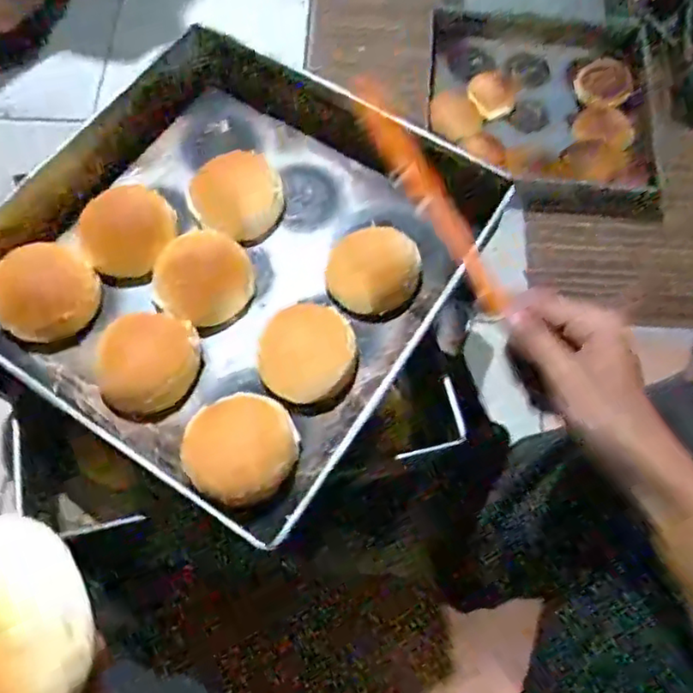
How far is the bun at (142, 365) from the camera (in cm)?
58.5
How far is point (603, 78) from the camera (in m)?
1.23
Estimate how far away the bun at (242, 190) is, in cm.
66.3
